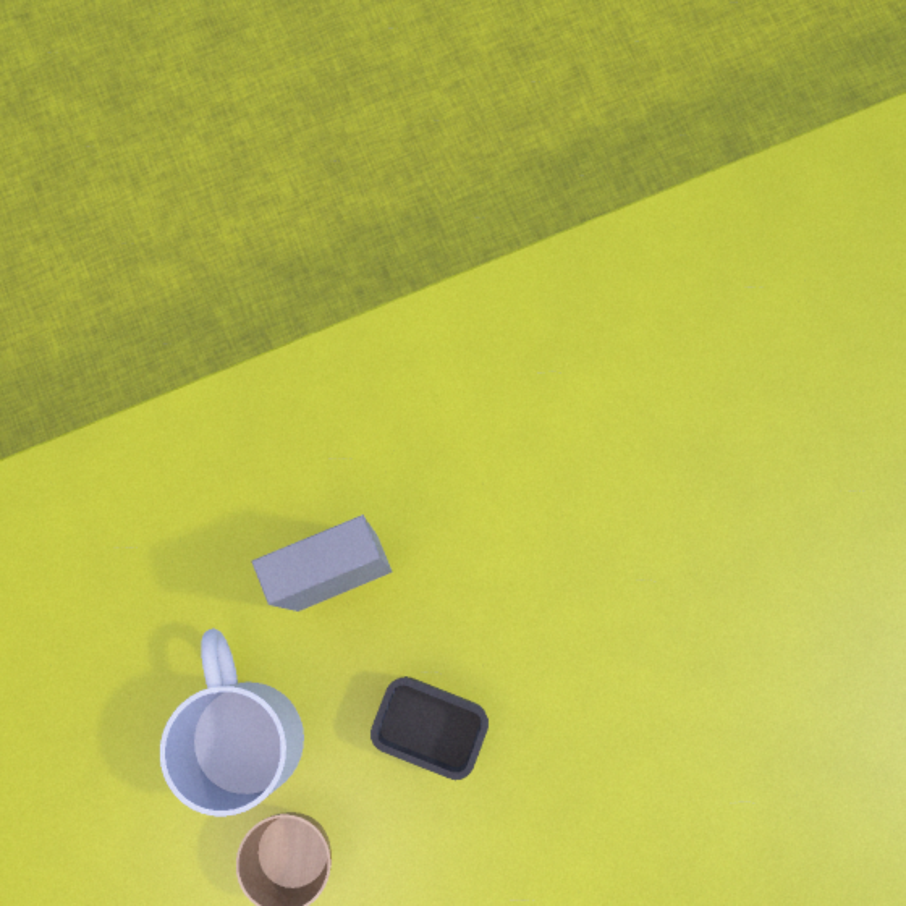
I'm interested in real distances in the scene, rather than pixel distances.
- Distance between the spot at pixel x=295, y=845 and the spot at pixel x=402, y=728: 10 cm
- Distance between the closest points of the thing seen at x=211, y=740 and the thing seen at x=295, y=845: 1 cm
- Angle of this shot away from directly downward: 10 deg
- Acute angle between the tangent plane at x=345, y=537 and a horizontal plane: 0 deg
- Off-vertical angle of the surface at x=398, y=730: 90 deg
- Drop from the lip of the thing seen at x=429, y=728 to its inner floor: 4 cm
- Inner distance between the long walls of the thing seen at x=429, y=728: 4 cm
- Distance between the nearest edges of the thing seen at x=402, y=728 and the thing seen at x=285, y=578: 7 cm
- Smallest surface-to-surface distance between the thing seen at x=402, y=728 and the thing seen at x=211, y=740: 5 cm
